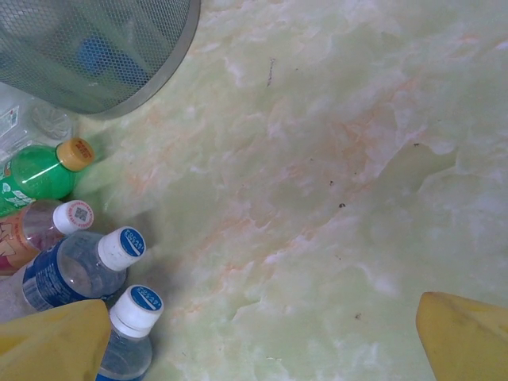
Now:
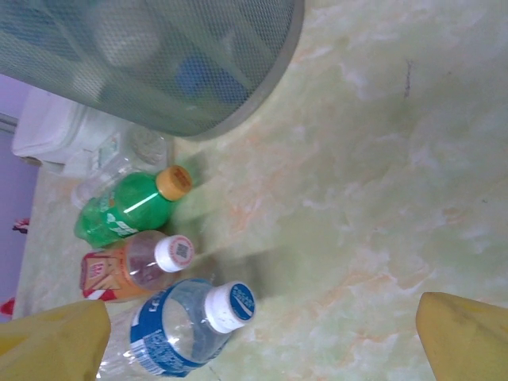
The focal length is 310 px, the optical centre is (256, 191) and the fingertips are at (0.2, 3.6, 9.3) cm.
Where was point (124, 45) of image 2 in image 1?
[21, 15]
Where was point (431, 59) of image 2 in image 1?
[286, 58]
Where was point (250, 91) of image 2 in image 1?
[149, 75]
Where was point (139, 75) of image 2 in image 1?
[38, 46]
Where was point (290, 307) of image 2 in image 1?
[176, 255]
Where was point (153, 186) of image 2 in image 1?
[54, 157]
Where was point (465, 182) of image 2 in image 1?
[301, 147]
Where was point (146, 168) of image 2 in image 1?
[48, 142]
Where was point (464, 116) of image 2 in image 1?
[303, 100]
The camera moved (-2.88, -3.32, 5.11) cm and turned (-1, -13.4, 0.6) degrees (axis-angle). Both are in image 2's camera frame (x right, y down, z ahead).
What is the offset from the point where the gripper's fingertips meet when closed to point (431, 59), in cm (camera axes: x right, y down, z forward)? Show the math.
In image 1: (286, 58)
Lens distortion: small
Without the rotation = (286, 58) rotated by (1, 13.4, -0.6) degrees = (361, 44)
Shift in x = 361 - 431 = -70 px
Pixels from centre = 361 - 256 = 105 px
Depth = (focal length · move right - pixels from centre · move ahead) / shift = (310 · (-2.88) - 105 · 5.11) / (-70) = (-892.8 - 536.55) / (-70) = -1429.35 / (-70) = 20.4 cm
Right of the camera ≈ 11.7 cm
Down from the camera ≈ -8.8 cm
From the fingertips = (right, down, depth) - fingertips = (11.7, -8.8, 20.4) - (0.2, 3.6, 9.3) = (11.5, -12.4, 11.1) cm
Is that point where the fingertips would close? no
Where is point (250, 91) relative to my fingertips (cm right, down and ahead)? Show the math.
In image 1: (149, 75)
Lens distortion: small
Without the rotation = (149, 75) rotated by (1, 13.4, -0.6) degrees = (224, 76)
Shift in x = 224 - 250 = -26 px
Pixels from centre = 224 - 256 = -32 px
Depth = (focal length · move right - pixels from centre · move ahead) / shift = (310 · (-2.88) - (-32) · 5.11) / (-26) = (-892.8 - (-163.52)) / (-26) = -729.28 / (-26) = 28.0 cm
Right of the camera = (x - centre x) · depth / focal length = (250 - 256) · 28.0 / 310 = -0.5 cm
Down from the camera = (y - centre y) · depth / focal length = (91 - 191) · 28.0 / 310 = -9.0 cm
From the fingertips = (right, down, depth) - fingertips = (-0.5, -9.0, 28.0) - (0.2, 3.6, 9.3) = (-0.7, -12.6, 18.7) cm
Is that point where the fingertips would close? no
